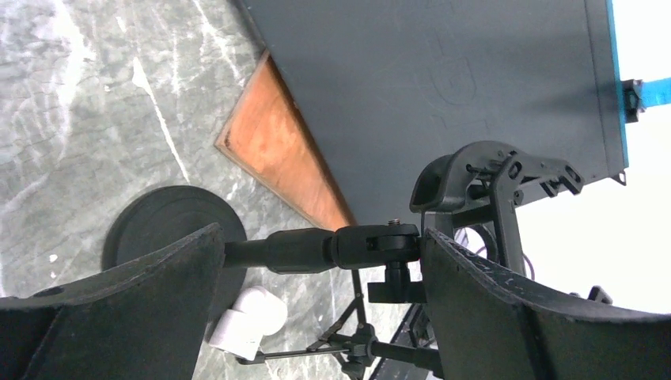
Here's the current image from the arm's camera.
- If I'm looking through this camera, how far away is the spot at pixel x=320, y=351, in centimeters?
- Roughly 32.3 centimeters from the viewpoint.
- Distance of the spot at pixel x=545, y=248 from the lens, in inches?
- Around 30.7 inches.
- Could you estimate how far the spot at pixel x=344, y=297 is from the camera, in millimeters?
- 431 millimeters.
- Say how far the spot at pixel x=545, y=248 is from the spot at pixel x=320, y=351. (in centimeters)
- Best guess: 67.8 centimeters.
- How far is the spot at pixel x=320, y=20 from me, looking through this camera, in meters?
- Around 0.310 meters.
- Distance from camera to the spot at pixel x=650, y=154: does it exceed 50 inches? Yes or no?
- No
